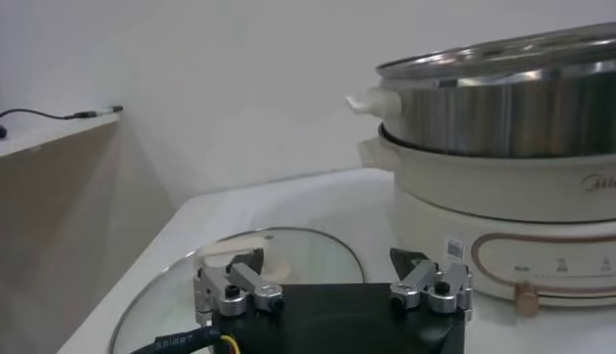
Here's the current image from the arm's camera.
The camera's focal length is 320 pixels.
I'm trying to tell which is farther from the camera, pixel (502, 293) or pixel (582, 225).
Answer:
pixel (502, 293)
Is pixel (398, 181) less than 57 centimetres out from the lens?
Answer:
Yes.
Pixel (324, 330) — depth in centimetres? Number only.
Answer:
13.8
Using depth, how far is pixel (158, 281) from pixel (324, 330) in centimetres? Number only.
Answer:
35.9
